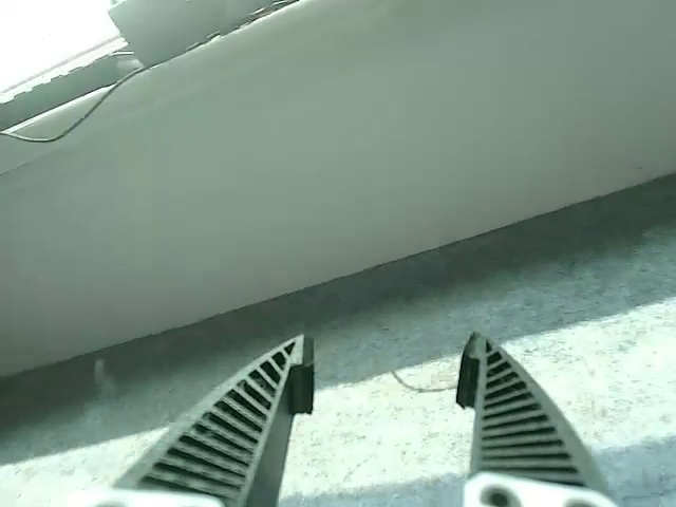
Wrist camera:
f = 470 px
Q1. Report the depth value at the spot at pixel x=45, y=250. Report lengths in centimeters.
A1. Around 52.6cm.

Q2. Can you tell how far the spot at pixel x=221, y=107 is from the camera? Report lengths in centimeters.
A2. 43.7cm or so.

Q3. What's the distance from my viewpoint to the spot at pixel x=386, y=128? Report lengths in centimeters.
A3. The camera is 44.7cm from the spot at pixel x=386, y=128.

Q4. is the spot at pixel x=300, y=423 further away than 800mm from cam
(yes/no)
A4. No.

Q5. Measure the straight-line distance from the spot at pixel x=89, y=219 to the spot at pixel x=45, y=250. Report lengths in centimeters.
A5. I get 7.2cm.

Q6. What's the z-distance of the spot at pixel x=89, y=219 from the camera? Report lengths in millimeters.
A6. Its depth is about 504mm.

